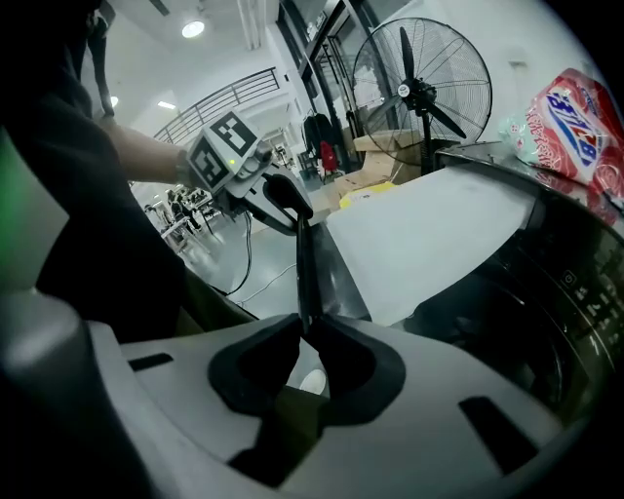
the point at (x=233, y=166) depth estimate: 6 inches
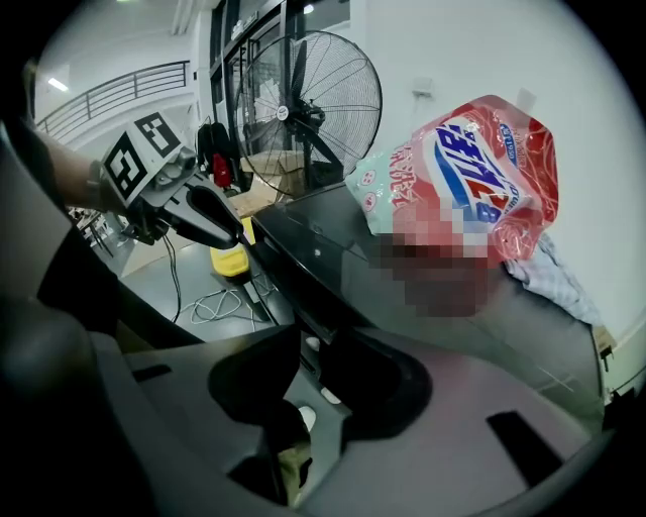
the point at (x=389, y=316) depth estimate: 4 inches
